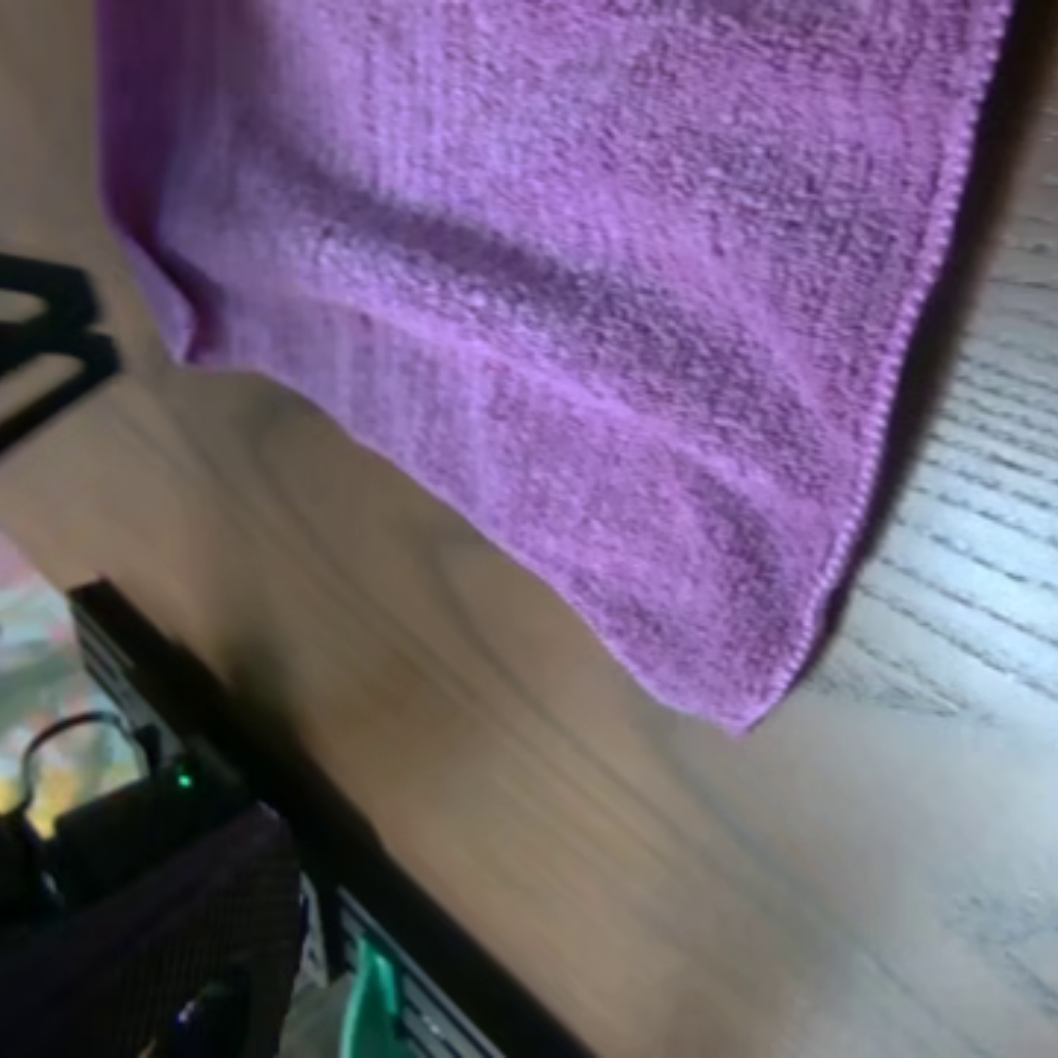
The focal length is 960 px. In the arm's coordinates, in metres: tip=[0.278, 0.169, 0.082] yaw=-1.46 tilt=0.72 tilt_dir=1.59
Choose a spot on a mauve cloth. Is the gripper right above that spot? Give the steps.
Mauve cloth: pixel (553, 224)
Going straight down, the gripper lands at: (1049, 573)
Offset right in the image ≈ -0.123 m
Offset up in the image ≈ 0.052 m
Image right, in the arm's axes = (cos(yaw), sin(yaw)) = (cos(-1.46), sin(-1.46)) = (0.111, -0.994)
Image up, in the arm's axes = (-sin(yaw), cos(yaw)) = (0.994, 0.111)
Move = offset right × image right + offset up × image up = -0.123 × (0.111, -0.994) + 0.052 × (0.994, 0.111) = (0.038, 0.128) m
Target = tip + move = (0.278, 0.169) + (0.038, 0.128) = (0.316, 0.297) m
Distance to move = √(0.038² + 0.128²) = 0.134 m
Lined up (within 0.02 m)? 0.134 ≥ 0.02, so no
